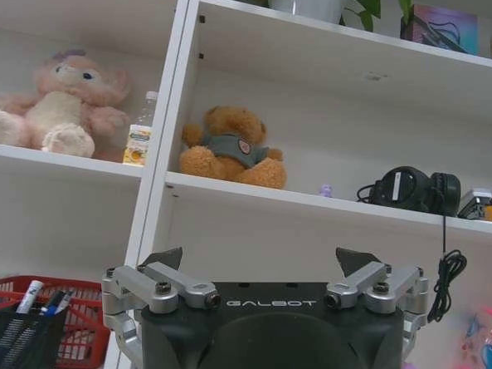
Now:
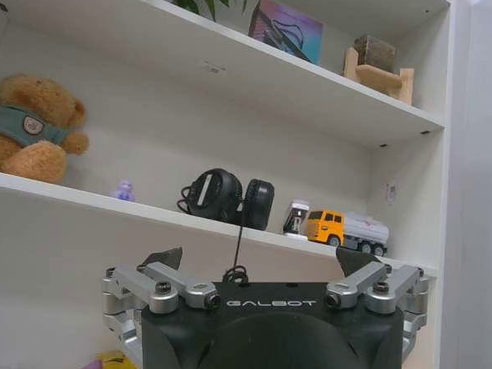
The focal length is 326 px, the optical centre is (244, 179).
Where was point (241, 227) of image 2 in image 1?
[444, 216]
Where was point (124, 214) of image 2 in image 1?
[343, 212]
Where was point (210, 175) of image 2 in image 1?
[399, 173]
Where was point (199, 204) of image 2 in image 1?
[394, 199]
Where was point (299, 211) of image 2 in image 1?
[480, 199]
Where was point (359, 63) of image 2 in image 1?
out of view
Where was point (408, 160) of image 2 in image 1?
out of view
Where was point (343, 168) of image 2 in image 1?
out of view
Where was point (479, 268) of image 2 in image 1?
out of view
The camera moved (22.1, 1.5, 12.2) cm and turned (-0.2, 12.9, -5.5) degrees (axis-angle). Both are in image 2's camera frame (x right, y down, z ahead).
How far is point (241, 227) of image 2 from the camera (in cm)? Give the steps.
Same point in image 1: (444, 216)
Lens distortion: small
Corrected for the turn = (444, 216) rotated by (0.2, -12.9, 5.5) degrees = (350, 225)
Shift in x = 350 - 241 = 109 px
Pixels from centre = 350 - 244 = 106 px
Depth = (focal length × move right - pixels from centre × move ahead) / shift = (326 × 22.1 - 106 × 12.2) / 109 = (7204.6 - 1293.2) / 109 = 5911.4 / 109 = 54.2 cm
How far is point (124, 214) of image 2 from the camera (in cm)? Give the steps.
Same point in image 1: (343, 212)
Lens distortion: small
Corrected for the turn = (343, 212) rotated by (0.2, -12.9, 5.5) degrees = (263, 215)
Shift in x = 263 - 124 = 139 px
Pixels from centre = 263 - 244 = 19 px
Depth = (focal length × move right - pixels from centre × move ahead) / shift = (326 × 22.1 - 19 × 12.2) / 139 = (7204.6 - 231.8) / 139 = 6972.8 / 139 = 50.2 cm
